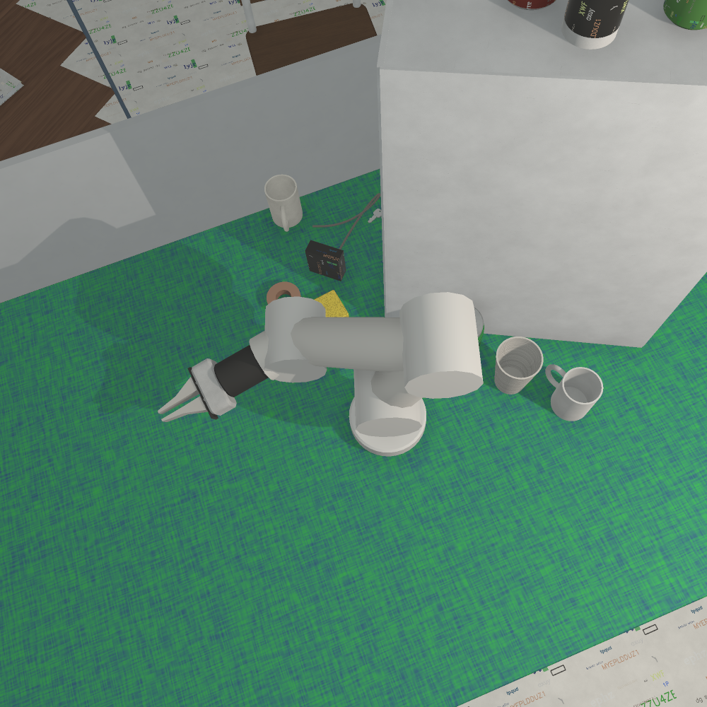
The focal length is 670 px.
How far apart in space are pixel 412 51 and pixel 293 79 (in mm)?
748

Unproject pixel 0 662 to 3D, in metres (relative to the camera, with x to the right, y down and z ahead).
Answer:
(-0.604, 0.529, 1.137)

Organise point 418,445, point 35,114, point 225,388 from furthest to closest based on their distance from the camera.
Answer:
point 35,114 → point 418,445 → point 225,388

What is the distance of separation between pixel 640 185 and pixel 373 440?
616 millimetres

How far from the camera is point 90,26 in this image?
3046 millimetres

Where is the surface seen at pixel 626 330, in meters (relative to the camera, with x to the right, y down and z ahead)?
(0.508, -0.043, 1.238)

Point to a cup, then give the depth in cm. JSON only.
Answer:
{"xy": [517, 364], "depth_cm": 127.5}

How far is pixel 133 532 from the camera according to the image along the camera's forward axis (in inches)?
47.70

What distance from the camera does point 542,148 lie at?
826 millimetres

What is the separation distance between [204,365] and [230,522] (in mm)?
290

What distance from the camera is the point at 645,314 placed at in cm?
117.3

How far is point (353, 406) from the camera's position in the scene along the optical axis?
1245 mm

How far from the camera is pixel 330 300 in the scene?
53.11 inches

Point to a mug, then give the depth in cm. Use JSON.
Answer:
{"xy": [577, 389], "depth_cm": 126.6}

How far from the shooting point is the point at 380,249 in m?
1.417

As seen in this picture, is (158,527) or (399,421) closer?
(399,421)

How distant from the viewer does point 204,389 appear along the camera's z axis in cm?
117.6

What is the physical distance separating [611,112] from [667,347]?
2.218 feet

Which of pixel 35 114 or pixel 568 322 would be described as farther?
pixel 35 114
